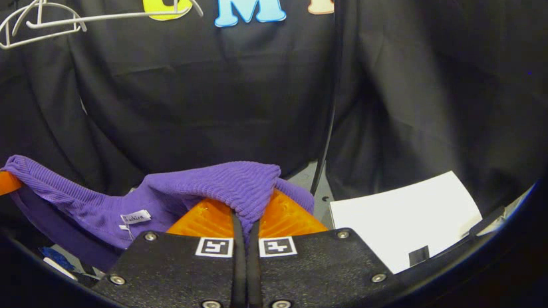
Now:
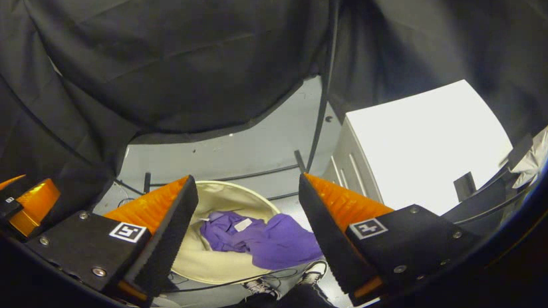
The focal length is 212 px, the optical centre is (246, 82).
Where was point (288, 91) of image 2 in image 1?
[292, 172]
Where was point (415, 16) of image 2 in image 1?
[416, 113]
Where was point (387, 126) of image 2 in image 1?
[365, 216]
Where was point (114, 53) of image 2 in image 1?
[139, 111]
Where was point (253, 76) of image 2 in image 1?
[261, 156]
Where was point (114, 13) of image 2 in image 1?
[148, 76]
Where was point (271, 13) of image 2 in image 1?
[287, 101]
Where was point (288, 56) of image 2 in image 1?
[297, 141]
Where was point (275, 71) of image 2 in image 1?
[283, 153]
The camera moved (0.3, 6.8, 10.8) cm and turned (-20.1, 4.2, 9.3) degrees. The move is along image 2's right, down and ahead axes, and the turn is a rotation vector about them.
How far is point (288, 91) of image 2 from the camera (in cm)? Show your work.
In image 1: (292, 172)
Lens distortion: too large to triangulate
Depth by eye ~ 114.0 cm
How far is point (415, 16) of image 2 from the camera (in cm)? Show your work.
In image 1: (416, 113)
Lens distortion: too large to triangulate
Depth by eye ~ 51.2 cm
